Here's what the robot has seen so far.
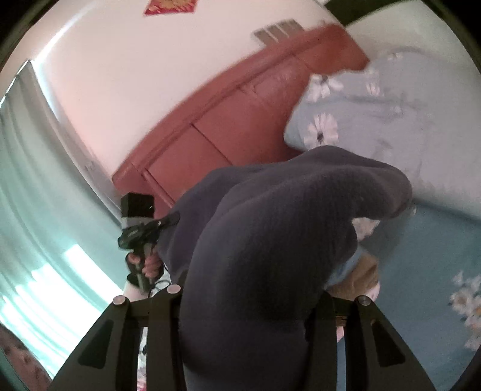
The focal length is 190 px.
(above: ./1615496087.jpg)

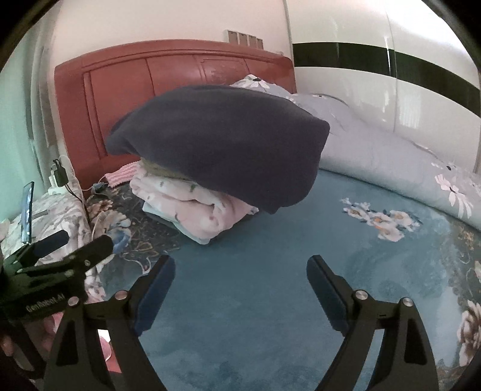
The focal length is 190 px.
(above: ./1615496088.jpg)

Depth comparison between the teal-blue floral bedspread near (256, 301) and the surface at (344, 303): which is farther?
The teal-blue floral bedspread near (256, 301), I'd say.
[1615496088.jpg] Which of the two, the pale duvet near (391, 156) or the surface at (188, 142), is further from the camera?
The pale duvet near (391, 156) sits farther back.
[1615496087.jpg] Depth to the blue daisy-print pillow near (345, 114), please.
I'd estimate 47.7 cm.
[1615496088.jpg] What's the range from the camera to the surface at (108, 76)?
It's roughly 44.7 cm from the lens.
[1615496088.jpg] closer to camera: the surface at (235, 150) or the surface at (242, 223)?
The nearer one is the surface at (235, 150).
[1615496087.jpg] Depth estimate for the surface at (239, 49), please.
Approximately 72.5 cm.
